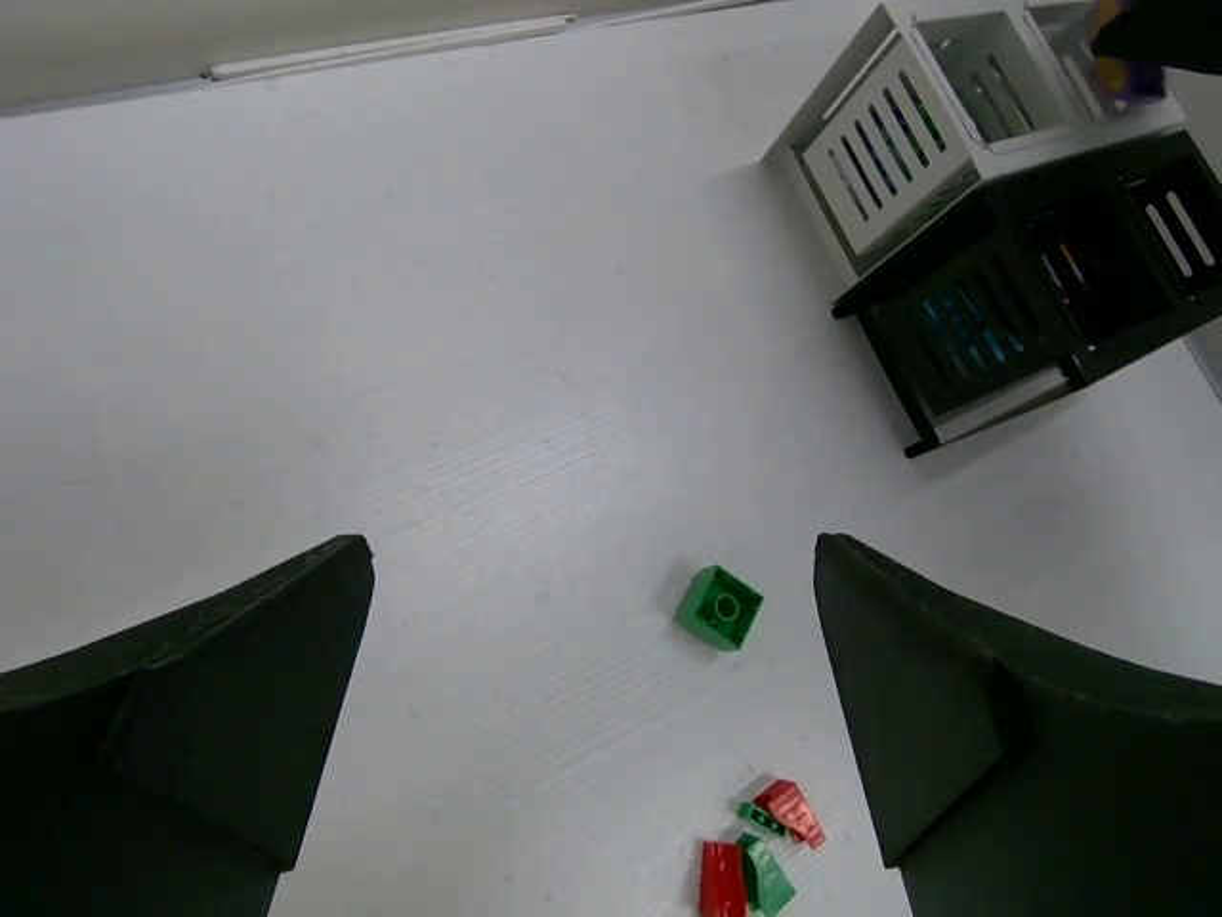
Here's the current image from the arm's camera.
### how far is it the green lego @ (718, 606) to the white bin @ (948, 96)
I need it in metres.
0.282

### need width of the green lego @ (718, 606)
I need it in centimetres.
3.6

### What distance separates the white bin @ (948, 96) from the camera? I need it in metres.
0.371

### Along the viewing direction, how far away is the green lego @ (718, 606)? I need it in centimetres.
38.8

